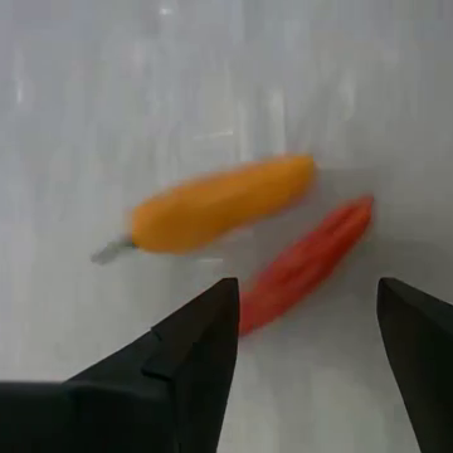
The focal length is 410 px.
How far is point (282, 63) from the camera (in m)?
0.121
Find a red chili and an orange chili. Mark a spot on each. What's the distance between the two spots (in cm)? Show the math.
Red chili: pixel (303, 263), depth ≈ 11.6 cm
Orange chili: pixel (217, 206), depth ≈ 11.6 cm
Offset across the image ≈ 2.9 cm
Depth offset = 11.6 - 11.6 = 0.0 cm
Distance = sqrt(offset across the image^2 + depth offset^2) = sqrt(2.9^2 + 0.0^2) = 2.9 cm
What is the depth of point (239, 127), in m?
0.123
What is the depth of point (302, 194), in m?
0.120
